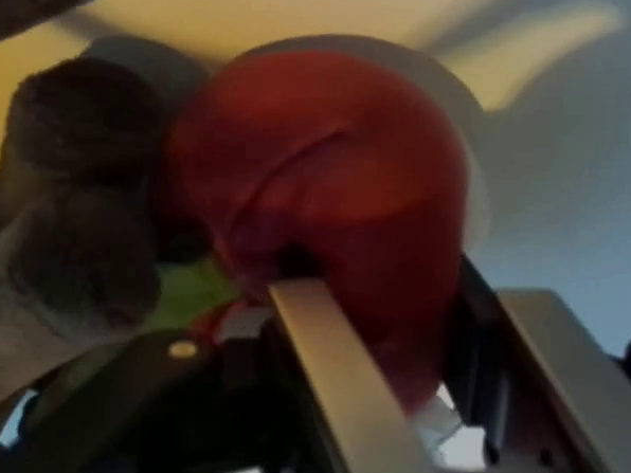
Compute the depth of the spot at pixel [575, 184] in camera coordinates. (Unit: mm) 195
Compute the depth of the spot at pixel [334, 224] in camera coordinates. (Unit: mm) 136
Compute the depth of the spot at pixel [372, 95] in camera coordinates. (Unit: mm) 141
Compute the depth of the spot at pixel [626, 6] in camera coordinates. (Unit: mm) 164
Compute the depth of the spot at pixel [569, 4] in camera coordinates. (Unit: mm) 164
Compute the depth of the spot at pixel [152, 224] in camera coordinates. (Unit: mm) 146
